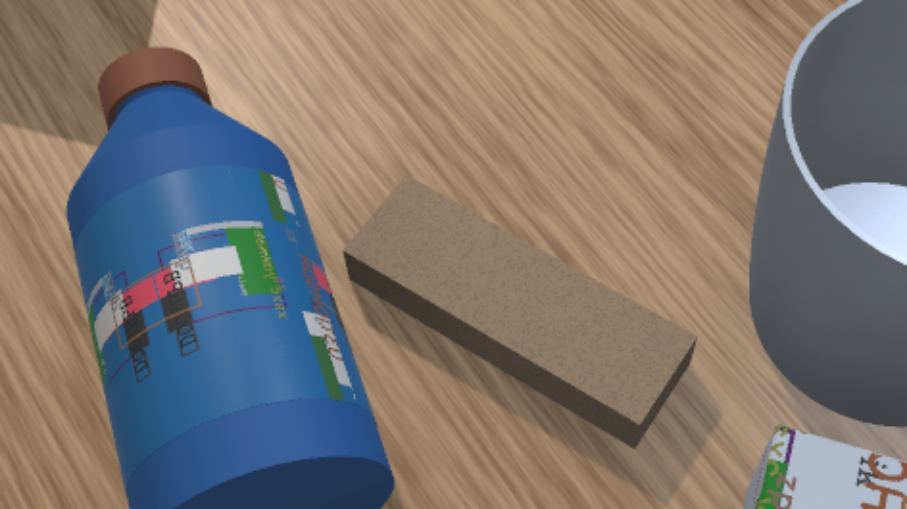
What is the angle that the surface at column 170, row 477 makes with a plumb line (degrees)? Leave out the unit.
57
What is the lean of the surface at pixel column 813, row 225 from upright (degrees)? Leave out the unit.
0
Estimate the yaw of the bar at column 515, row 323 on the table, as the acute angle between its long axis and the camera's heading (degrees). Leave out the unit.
51
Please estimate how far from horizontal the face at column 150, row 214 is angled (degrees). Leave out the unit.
12
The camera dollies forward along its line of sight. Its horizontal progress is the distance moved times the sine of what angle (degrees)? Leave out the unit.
31
